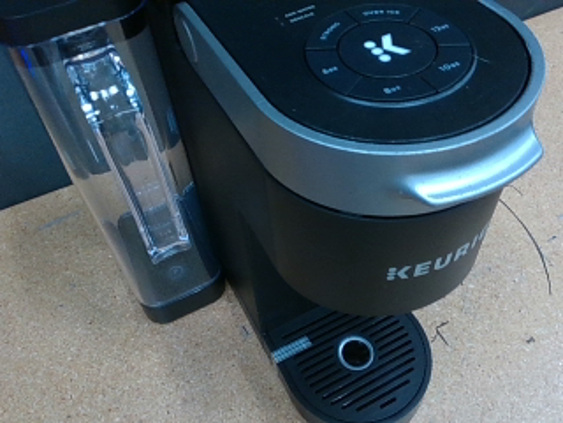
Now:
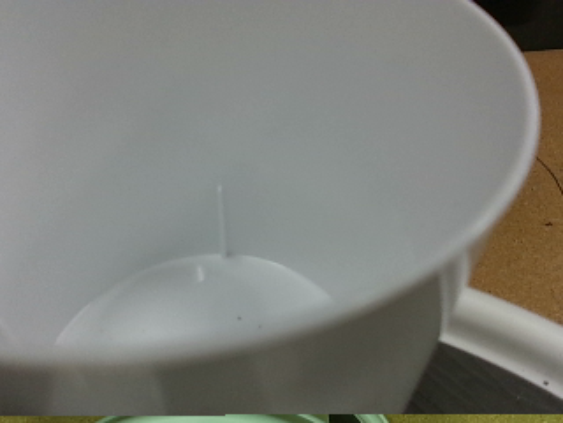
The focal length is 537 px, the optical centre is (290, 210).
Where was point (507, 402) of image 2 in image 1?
out of view
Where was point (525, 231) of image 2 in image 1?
[503, 359]
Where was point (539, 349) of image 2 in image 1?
out of view
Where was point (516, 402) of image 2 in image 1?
out of view
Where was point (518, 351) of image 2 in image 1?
out of view
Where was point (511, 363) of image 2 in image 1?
out of view
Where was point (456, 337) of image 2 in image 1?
out of view
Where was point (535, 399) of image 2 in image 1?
out of view
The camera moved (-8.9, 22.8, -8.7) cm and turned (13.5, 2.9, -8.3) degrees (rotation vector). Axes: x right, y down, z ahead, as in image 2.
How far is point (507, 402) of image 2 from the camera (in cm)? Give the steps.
Match in image 1: out of view, so can't triangulate
Estimated depth ≈ 14.5 cm
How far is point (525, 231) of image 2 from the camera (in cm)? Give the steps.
Match in image 1: (503, 359)
Lens distortion: small
Corrected for the turn = (503, 359) rotated by (-13.5, -2.9, 8.3) degrees = (458, 534)
Shift in y = 534 - 231 = 303 px
Pixels from centre = 534 - 210 = 324 px
Depth = (focal length × move down - pixels from centre × move ahead) / shift = (537 × 22.8 - 324 × (-8.7)) / 303 = (12243.6 - (-2818.8)) / 303 = 15062.4 / 303 = 49.7 cm
